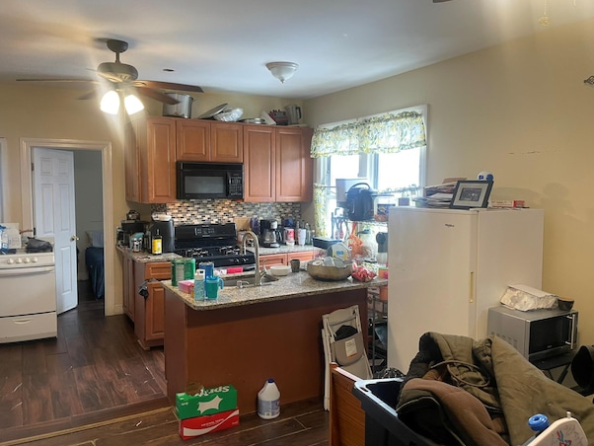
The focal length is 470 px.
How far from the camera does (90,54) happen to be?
378cm

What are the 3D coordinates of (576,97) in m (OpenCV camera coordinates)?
(1.75, -0.79, 2.99)

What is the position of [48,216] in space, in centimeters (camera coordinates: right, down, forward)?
(-285, -7, 542)

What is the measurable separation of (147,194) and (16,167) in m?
1.49

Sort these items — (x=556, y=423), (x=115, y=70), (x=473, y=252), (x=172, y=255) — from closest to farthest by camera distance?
(x=556, y=423), (x=473, y=252), (x=115, y=70), (x=172, y=255)

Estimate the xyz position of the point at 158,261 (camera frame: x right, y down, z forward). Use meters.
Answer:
(-1.33, 0.37, 4.52)

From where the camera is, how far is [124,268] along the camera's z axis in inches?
210

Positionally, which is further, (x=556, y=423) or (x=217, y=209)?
(x=217, y=209)

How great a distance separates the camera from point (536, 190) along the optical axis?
10.6 feet

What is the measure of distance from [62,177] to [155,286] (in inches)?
87.7

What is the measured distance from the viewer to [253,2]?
270cm

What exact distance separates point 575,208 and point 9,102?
521 centimetres

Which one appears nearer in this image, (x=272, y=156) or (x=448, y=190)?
(x=448, y=190)

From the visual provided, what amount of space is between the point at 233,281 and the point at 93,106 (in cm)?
300

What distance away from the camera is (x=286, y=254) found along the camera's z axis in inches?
203

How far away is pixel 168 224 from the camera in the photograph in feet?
16.1

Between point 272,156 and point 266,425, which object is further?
point 272,156

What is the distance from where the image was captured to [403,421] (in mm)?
1316

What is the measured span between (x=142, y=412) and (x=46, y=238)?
296 cm

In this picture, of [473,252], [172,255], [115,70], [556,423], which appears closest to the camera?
[556,423]

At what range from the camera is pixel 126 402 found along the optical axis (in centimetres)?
337

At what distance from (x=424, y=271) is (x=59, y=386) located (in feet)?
9.40

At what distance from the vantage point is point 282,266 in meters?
3.66
